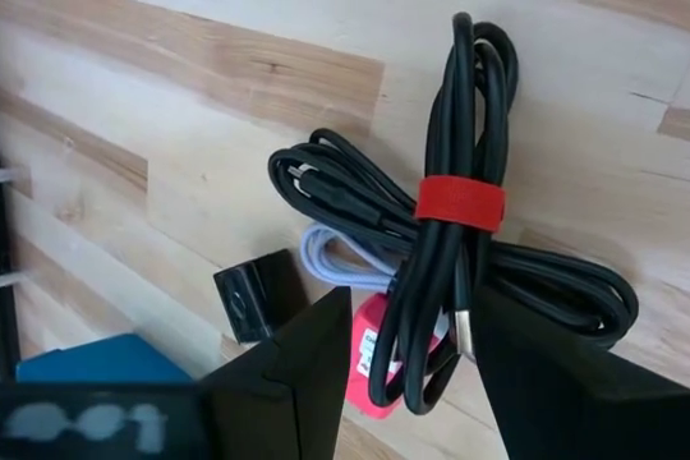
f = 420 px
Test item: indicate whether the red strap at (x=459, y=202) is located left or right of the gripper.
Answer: right
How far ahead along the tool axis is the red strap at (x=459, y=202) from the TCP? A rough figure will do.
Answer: 0.02 metres
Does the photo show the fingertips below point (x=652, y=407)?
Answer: no
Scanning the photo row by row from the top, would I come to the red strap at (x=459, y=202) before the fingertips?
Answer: yes
